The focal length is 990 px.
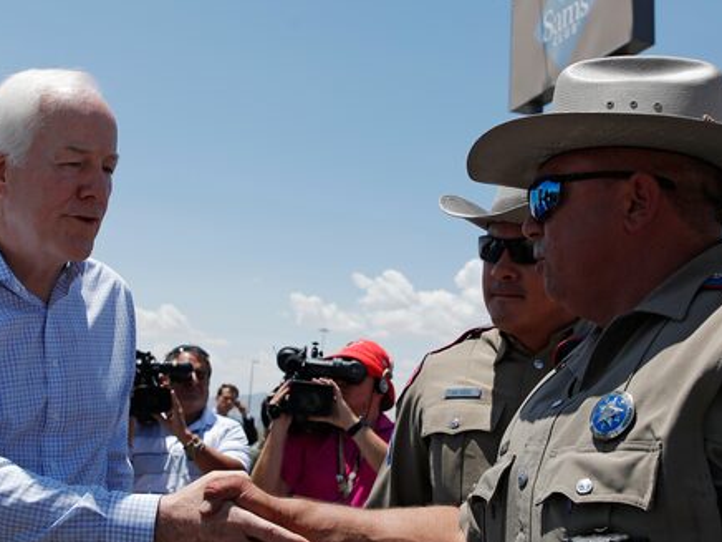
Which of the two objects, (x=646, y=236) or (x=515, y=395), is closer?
(x=646, y=236)

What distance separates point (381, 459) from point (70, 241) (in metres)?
2.44

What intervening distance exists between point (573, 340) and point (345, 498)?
2.68 meters

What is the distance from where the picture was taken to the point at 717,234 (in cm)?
213

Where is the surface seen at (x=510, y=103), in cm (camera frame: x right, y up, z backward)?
(171, 191, -1117)

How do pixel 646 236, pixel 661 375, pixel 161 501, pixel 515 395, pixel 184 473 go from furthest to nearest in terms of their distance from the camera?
pixel 184 473
pixel 515 395
pixel 161 501
pixel 646 236
pixel 661 375

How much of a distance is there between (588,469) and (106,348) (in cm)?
158

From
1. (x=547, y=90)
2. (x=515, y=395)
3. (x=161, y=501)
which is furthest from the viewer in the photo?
(x=547, y=90)

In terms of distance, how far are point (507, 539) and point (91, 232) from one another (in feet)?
4.59

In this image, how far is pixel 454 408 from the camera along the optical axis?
11.2 feet

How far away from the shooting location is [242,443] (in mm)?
5879

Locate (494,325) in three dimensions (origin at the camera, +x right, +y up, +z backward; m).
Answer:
(0.50, -0.21, -3.70)

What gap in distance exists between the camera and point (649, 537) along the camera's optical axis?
5.39 ft

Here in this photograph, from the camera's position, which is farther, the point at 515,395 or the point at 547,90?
the point at 547,90

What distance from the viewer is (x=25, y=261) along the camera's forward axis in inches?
107

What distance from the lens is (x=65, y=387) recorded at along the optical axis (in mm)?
2679

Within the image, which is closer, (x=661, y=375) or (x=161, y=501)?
(x=661, y=375)

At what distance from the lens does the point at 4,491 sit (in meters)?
2.33

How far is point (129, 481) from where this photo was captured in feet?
10.1

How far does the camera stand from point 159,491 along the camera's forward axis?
5.25 meters

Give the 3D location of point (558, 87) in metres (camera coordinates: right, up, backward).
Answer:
(0.45, 0.42, -2.22)

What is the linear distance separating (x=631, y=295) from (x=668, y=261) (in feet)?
0.36

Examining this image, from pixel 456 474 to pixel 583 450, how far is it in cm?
155
